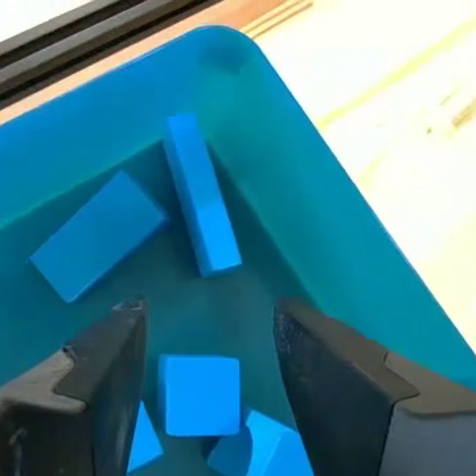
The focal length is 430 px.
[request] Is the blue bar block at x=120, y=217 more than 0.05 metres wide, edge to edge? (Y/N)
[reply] N
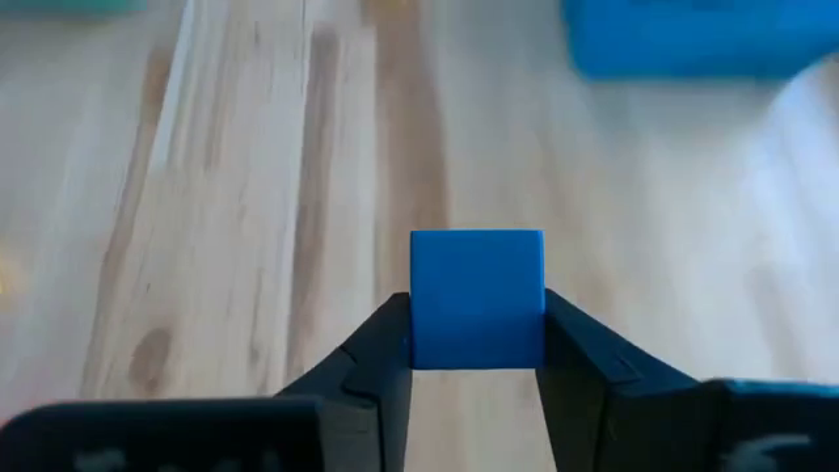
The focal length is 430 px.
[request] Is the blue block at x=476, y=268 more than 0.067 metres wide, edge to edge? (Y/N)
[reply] N
